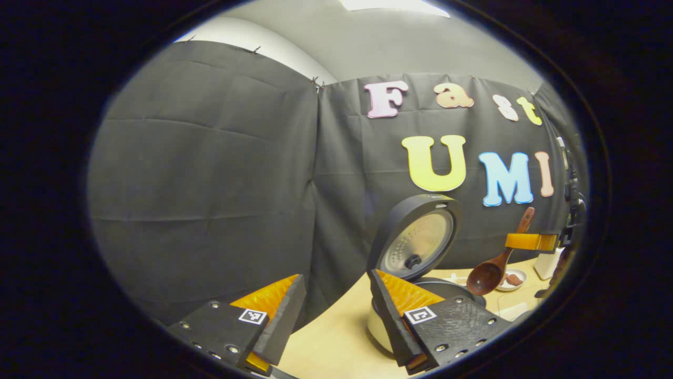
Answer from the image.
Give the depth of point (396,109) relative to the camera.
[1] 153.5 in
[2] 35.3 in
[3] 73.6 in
[2]
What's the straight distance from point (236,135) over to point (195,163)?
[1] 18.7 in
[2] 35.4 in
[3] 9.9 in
[3]
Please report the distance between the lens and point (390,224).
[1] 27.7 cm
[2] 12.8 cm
[1]
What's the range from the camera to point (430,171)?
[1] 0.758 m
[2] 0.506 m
[1]
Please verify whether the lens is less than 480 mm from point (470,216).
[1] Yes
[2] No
[2]
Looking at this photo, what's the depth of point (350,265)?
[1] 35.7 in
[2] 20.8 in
[1]
